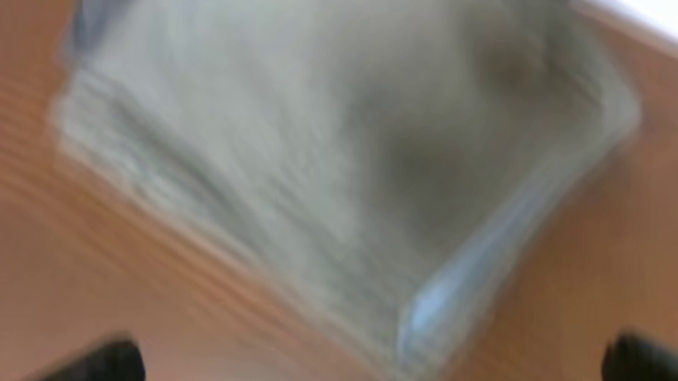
How far back from the lens is pixel (213, 303) in cm? Answer in a sentence.

The picture puts pixel (213, 303) at a depth of 32.3 centimetres.

Less than 50 centimetres between the lens and pixel (353, 83)? Return a boolean.

True

Find the distance between pixel (236, 333) and the camera. Use cm. Answer in a sentence.

The scene depth at pixel (236, 333) is 31.8 centimetres.

Tell me how far into the scene pixel (512, 374) sits, measured from the camera. Use cm. Answer in a sentence.

Pixel (512, 374) appears at a camera distance of 30.7 centimetres.

Can you tell how far pixel (120, 66) is from the camera in cm? Answer in a sentence.

The camera sees pixel (120, 66) at a depth of 33.3 centimetres.

Looking at this photo, what's the depth of pixel (380, 243) in cm? Answer in a sentence.

By my estimate, pixel (380, 243) is 29.2 centimetres from the camera.

